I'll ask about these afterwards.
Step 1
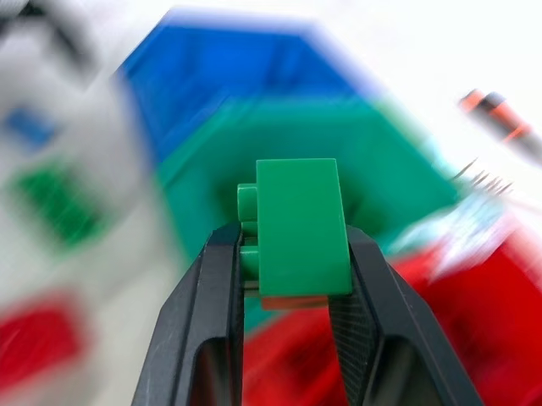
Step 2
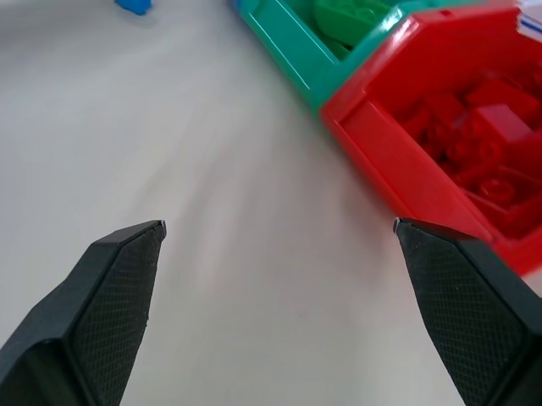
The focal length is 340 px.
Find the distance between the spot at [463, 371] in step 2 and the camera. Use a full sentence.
The scene depth at the spot at [463, 371] in step 2 is 6.9 cm.
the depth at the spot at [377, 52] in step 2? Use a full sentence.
The distance between the lens and the spot at [377, 52] in step 2 is 16.4 cm.
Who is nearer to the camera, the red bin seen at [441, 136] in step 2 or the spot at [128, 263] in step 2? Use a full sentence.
Of the spot at [128, 263] in step 2 and the red bin seen at [441, 136] in step 2, the one nearer the lens is the spot at [128, 263] in step 2.
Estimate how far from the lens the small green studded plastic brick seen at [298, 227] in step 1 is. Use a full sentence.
The small green studded plastic brick seen at [298, 227] in step 1 is at a depth of 7.5 cm.
